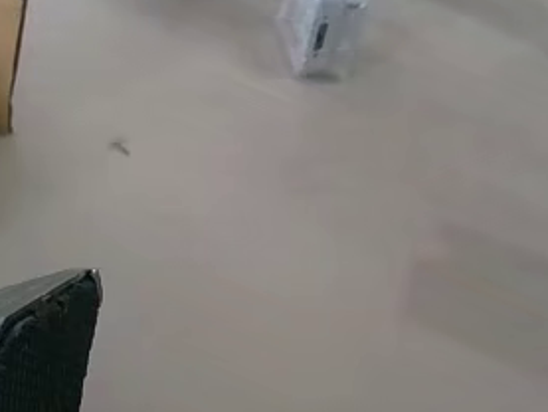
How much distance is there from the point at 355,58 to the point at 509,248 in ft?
0.38

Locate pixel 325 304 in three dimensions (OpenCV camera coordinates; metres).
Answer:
(0.015, 0.029, 0.226)

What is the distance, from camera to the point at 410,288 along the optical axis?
23.8 cm

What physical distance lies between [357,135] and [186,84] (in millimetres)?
67

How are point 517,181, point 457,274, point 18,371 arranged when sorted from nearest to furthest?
point 18,371 → point 457,274 → point 517,181

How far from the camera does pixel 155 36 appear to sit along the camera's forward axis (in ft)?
1.04

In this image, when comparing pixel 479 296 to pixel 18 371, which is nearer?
pixel 18 371

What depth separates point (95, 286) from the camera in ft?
0.34

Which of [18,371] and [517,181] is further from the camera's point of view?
[517,181]

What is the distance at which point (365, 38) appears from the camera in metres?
0.35

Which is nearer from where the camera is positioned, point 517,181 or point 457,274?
point 457,274

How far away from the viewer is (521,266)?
0.26m

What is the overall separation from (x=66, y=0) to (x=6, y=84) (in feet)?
0.30

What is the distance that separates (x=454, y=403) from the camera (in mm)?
207

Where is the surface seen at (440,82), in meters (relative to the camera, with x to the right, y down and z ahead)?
(0.072, -0.053, 0.337)

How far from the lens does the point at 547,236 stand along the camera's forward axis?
0.890 feet

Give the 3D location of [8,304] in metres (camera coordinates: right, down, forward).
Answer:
(-0.029, 0.011, 0.084)

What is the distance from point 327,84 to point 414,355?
0.14 metres

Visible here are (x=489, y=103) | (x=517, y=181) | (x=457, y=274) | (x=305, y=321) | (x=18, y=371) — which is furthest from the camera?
(x=489, y=103)

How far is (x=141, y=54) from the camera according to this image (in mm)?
305

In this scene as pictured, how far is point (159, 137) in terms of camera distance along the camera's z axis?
26.9 centimetres

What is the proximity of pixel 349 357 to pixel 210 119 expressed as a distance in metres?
0.11

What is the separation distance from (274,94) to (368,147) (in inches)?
1.73
